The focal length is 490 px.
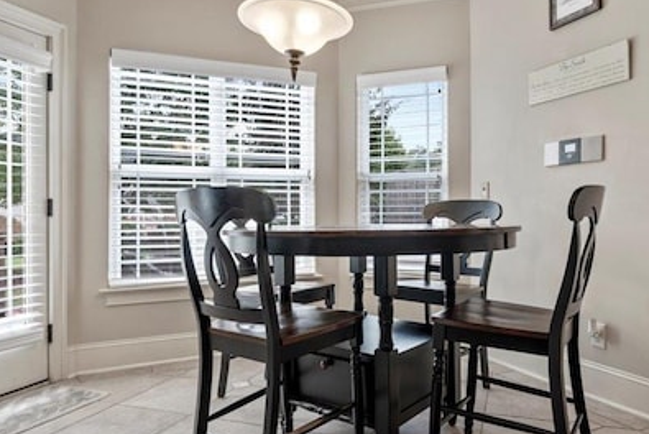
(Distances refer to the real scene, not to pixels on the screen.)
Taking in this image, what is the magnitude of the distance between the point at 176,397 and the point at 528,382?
78.5 inches

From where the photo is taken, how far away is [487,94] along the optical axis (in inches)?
129

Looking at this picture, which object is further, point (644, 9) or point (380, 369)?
point (644, 9)

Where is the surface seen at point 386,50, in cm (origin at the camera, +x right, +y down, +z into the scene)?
(47, -122, 367)

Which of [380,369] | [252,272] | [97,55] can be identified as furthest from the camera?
[97,55]

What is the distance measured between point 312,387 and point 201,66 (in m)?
2.29

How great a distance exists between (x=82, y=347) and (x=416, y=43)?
9.88 ft

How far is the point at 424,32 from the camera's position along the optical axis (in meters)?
3.57

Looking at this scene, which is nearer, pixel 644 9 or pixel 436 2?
pixel 644 9

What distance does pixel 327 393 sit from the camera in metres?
2.06

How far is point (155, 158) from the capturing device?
3360mm

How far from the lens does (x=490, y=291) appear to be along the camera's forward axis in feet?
10.6

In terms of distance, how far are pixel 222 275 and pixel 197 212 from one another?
0.22 metres

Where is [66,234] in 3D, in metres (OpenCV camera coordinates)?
(-1.53, 0.11, 3.08)

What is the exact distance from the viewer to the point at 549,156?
2.78 meters

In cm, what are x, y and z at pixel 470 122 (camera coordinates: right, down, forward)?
(103, -66, 343)

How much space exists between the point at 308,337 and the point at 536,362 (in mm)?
1937

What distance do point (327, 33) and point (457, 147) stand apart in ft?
5.27

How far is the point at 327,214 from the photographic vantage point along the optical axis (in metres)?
3.76

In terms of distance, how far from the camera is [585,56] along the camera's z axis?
8.41 ft

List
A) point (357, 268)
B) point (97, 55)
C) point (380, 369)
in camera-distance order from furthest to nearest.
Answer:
1. point (97, 55)
2. point (357, 268)
3. point (380, 369)

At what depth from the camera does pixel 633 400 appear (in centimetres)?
228
